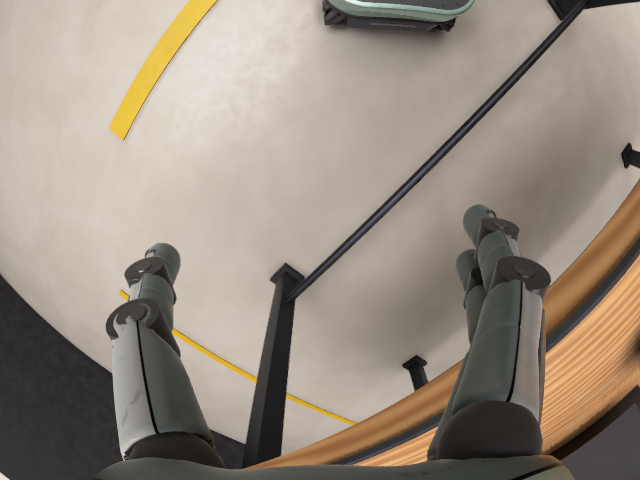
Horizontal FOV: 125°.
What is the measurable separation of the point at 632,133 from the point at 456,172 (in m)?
1.196

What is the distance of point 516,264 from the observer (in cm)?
7.0

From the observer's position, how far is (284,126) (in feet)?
3.001

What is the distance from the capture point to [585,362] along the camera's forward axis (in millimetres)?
226

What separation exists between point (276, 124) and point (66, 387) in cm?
202.1

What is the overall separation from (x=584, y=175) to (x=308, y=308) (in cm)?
145.3

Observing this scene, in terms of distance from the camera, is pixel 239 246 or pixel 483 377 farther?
pixel 239 246

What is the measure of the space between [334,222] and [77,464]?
2018 mm

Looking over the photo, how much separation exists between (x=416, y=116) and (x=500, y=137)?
35.5cm

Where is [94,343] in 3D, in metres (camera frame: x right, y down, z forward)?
(-1.462, 0.671, 1.426)

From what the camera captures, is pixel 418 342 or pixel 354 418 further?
pixel 354 418

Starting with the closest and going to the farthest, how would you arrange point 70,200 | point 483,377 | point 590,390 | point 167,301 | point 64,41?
point 483,377
point 167,301
point 590,390
point 64,41
point 70,200

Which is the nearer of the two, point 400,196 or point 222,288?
point 400,196

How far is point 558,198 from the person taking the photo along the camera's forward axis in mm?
1013

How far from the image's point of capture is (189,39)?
76.2 centimetres

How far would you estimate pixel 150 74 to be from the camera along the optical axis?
0.800 metres

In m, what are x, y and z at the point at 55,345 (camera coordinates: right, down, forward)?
(-1.806, 0.720, 1.331)

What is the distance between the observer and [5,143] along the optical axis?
840 mm

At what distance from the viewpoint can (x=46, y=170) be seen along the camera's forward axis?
0.931 m

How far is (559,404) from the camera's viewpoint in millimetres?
269

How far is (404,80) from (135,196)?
1092 mm

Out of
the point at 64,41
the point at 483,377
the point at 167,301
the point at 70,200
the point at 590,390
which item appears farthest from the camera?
the point at 70,200

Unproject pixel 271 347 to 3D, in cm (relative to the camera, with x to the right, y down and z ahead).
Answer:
(-13.7, 30.4, 78.4)
